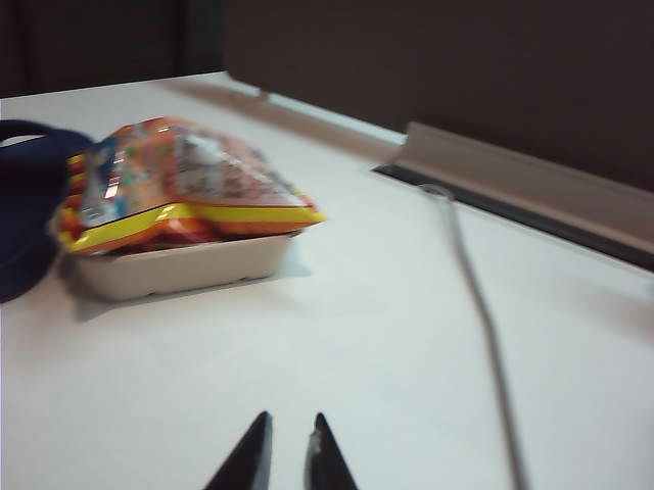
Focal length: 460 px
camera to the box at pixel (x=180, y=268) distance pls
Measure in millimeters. roughly 342 millimeters
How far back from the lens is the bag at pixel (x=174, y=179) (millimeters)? roughly 330 millimeters
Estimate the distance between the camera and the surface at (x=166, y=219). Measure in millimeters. roughly 332 millimeters
